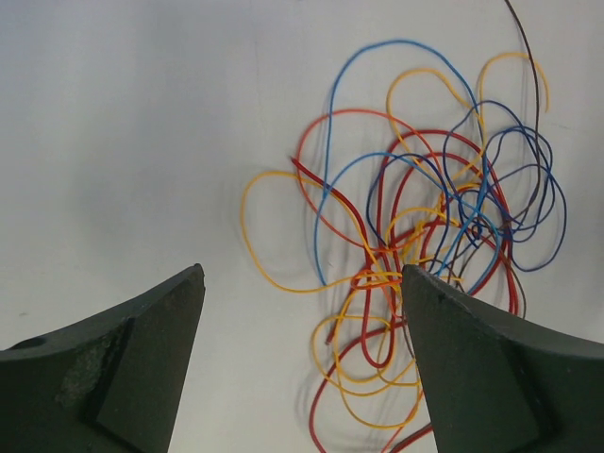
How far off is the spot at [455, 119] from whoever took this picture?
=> 29.1 cm
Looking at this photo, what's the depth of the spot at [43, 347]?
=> 6.9 cm
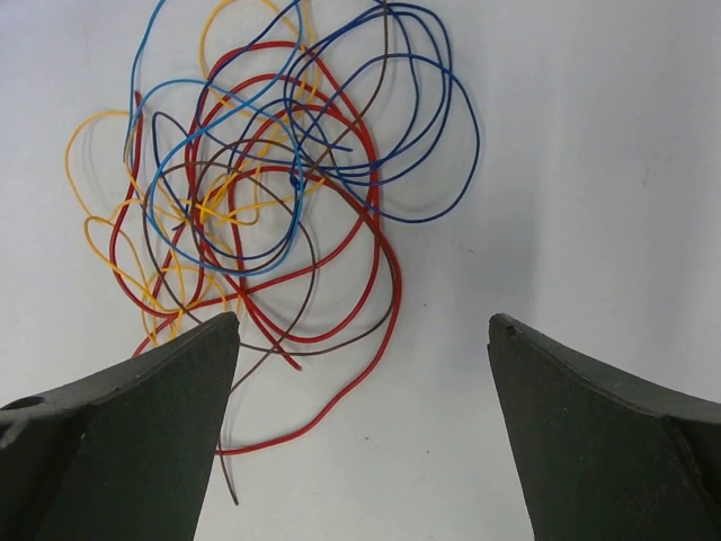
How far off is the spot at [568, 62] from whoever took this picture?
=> 21.2 cm
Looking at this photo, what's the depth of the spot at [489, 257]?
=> 22.9 cm
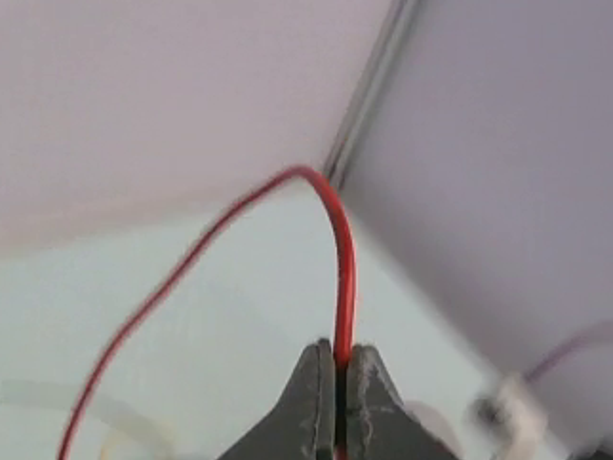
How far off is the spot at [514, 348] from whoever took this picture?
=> 97.4 cm
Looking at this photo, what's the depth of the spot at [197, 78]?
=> 86.4 cm
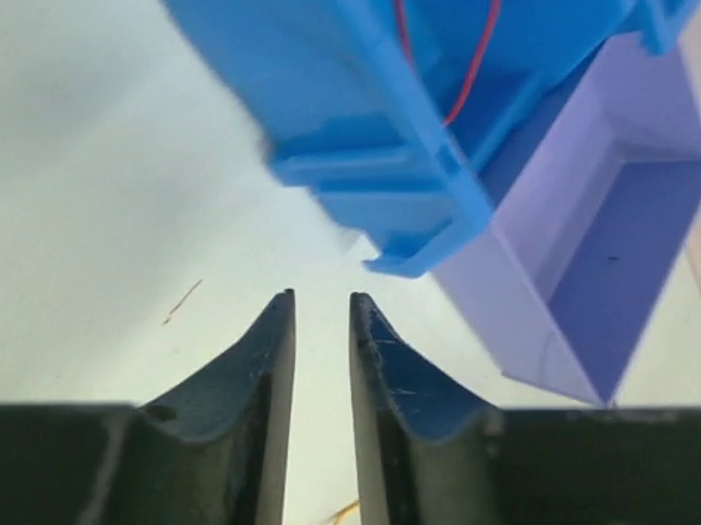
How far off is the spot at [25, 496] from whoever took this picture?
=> 3.1 cm
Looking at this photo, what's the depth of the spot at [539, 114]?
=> 31.1 cm
